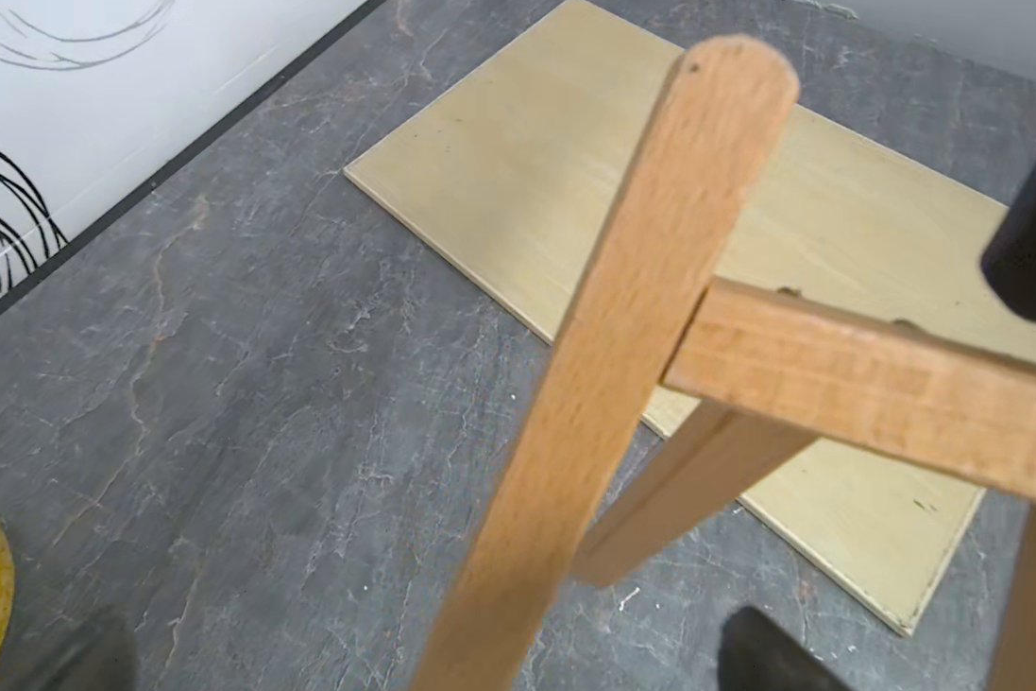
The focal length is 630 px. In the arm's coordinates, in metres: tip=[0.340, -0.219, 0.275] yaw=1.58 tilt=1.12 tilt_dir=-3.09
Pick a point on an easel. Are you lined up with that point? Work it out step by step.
Easel: at (639, 284)
Where the gripper would land, going straight down: (450, 675)
Error right in the image ≈ 0.036 m
Error up in the image ≈ 0.046 m
Image right, in the arm's axes = (cos(yaw), sin(yaw)) = (cos(1.58), sin(1.58)) = (-0.009, 1.000)
Image up, in the arm's axes = (-sin(yaw), cos(yaw)) = (-1.000, -0.009)
Move = error right · image right + error up · image up = 0.036 · (-0.009, 1.000) + 0.046 · (-1.000, -0.009) = (-0.046, 0.036) m
Goal = tip + move = (0.340, -0.219) + (-0.046, 0.036) = (0.294, -0.183) m
Length of the move = √((-0.046)² + 0.036²) = 0.058 m
Lined up (within 0.02 m)? 0.058 ≥ 0.02, so no
